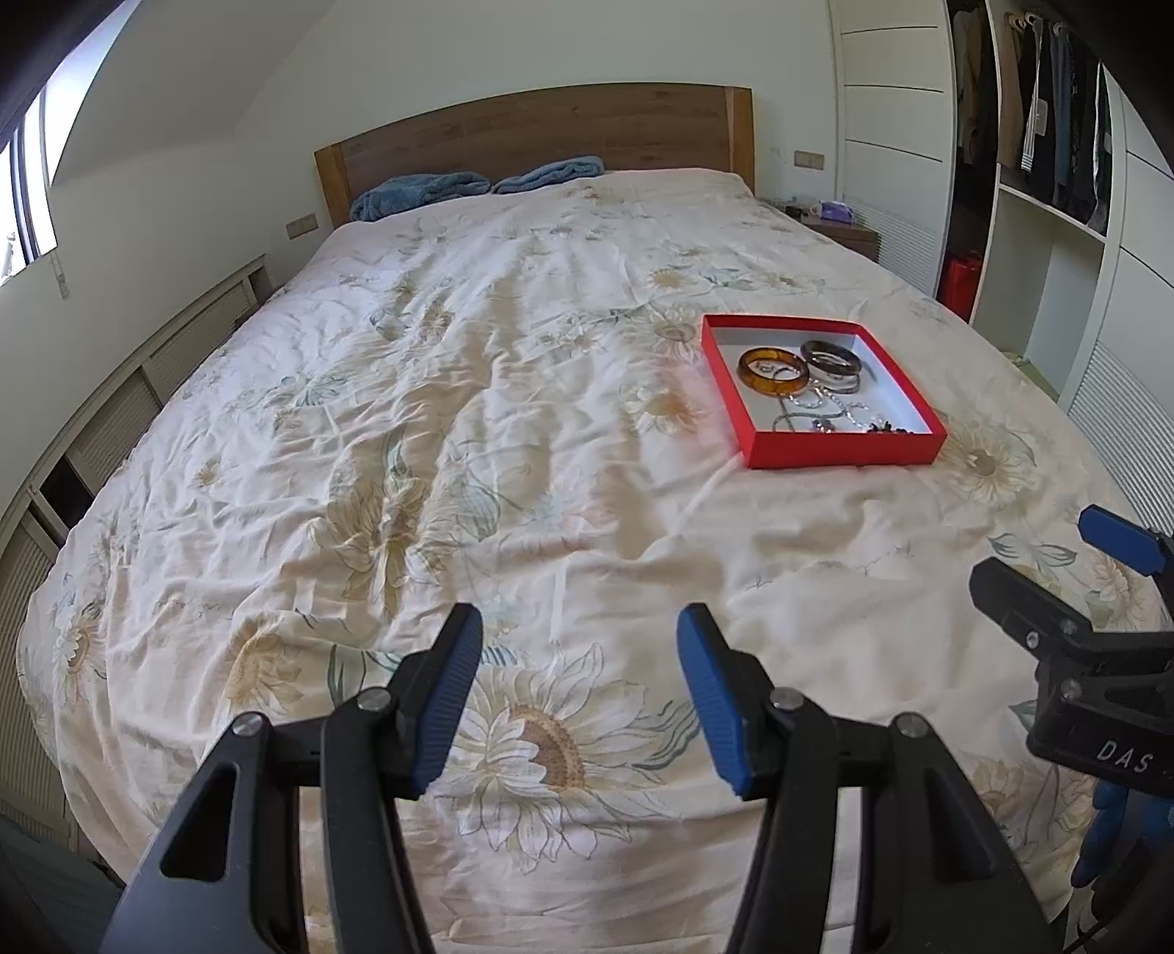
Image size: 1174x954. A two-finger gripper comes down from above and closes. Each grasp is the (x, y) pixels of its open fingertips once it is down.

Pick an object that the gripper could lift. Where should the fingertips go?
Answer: [[733, 364], [814, 382]]

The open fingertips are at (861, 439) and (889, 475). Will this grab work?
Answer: Yes

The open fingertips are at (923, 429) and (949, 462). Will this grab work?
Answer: No

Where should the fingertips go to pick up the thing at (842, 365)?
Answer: [[683, 353], [732, 357]]

